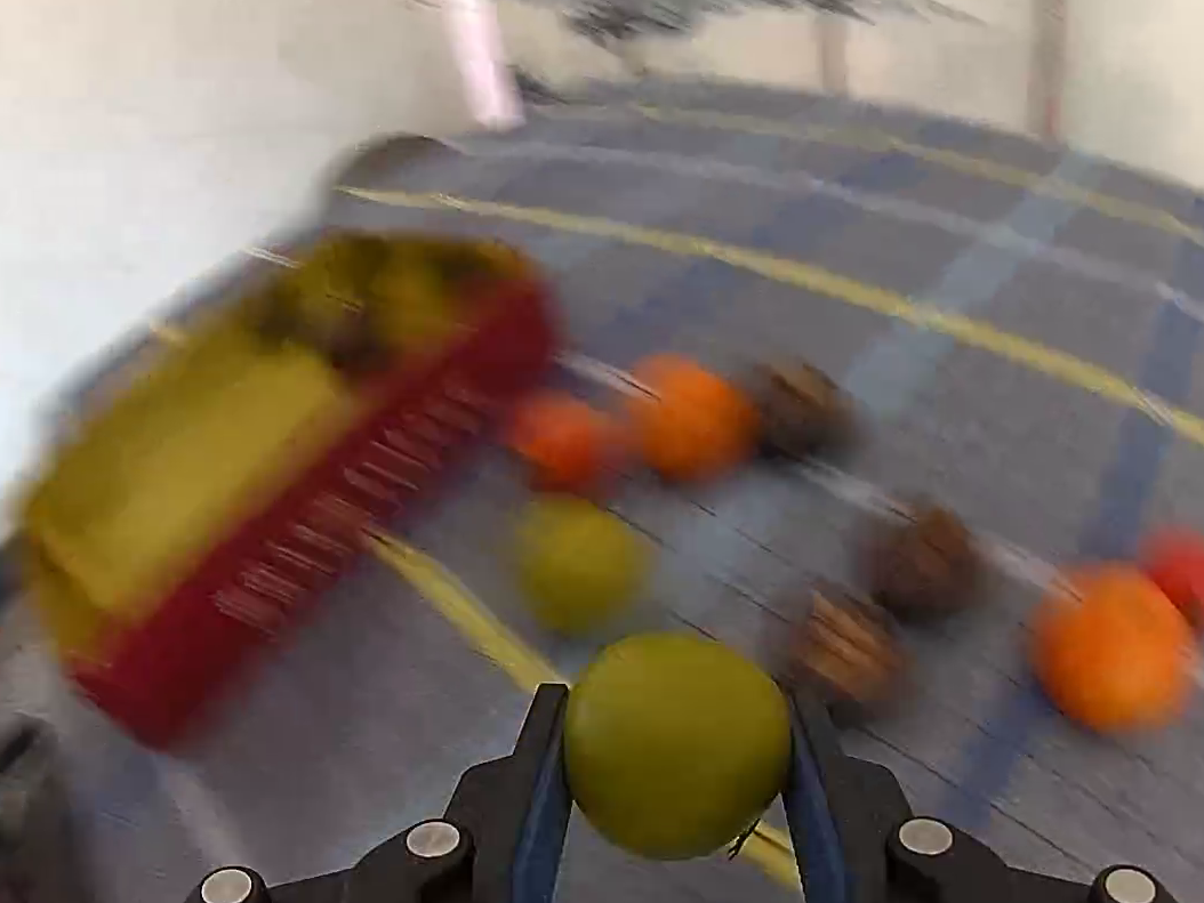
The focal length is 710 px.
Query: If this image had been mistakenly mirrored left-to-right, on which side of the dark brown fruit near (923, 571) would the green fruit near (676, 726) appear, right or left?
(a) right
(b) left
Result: (a) right
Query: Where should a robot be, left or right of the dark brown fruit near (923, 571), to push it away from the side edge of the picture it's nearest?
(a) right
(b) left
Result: (a) right
